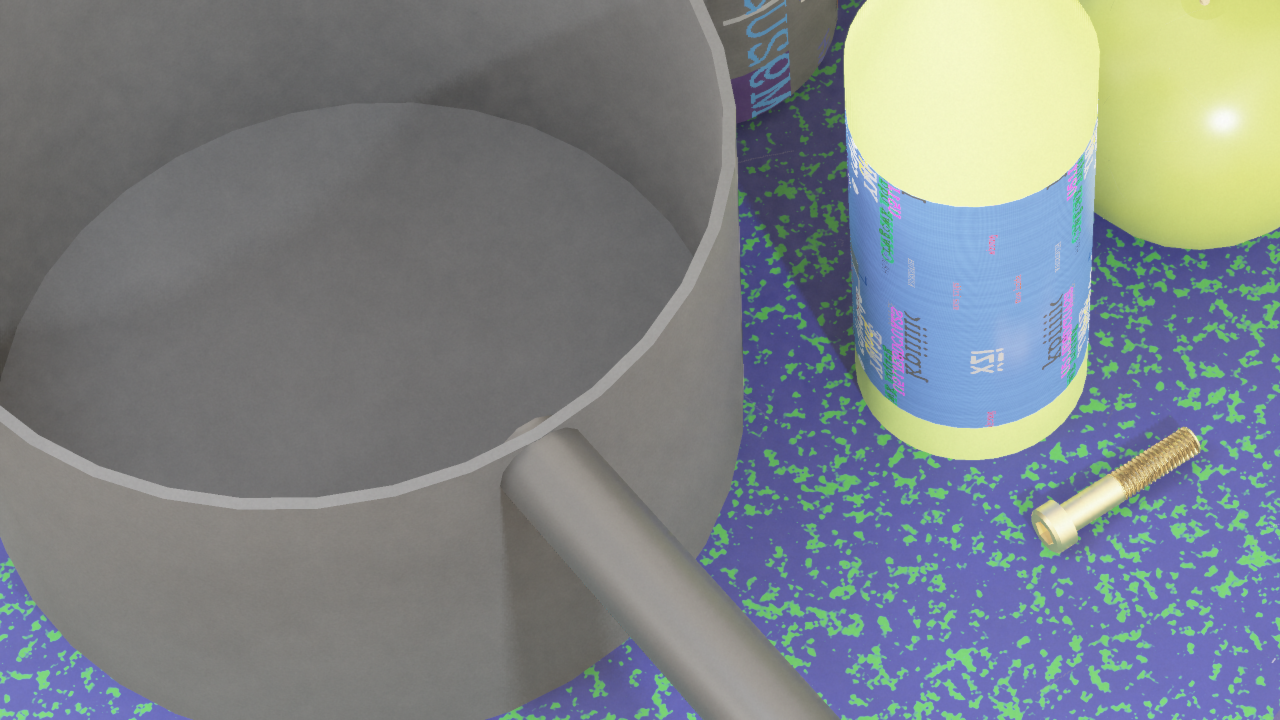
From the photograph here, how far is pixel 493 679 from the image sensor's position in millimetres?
1068

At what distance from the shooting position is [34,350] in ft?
3.759

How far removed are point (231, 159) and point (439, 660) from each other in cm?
18.5

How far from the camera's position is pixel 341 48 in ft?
3.817

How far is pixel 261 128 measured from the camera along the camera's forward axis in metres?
1.180

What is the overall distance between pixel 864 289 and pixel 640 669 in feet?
0.353

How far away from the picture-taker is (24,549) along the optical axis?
1.072 m

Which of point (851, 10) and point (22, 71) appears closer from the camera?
point (22, 71)

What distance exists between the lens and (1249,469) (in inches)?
43.64

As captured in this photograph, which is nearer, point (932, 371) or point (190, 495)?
point (190, 495)

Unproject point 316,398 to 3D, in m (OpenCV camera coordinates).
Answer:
(-0.082, 0.010, 1.132)

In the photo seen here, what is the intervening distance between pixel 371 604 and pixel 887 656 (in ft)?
0.453

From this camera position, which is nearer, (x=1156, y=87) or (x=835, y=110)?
(x=1156, y=87)

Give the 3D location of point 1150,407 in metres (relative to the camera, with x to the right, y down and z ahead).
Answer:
(0.128, 0.012, 1.120)

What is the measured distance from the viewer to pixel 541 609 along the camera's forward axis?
1052 mm

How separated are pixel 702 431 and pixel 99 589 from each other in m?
0.148

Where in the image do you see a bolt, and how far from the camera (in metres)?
[1111,490], 1.096 metres

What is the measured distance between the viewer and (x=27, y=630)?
110.5 cm
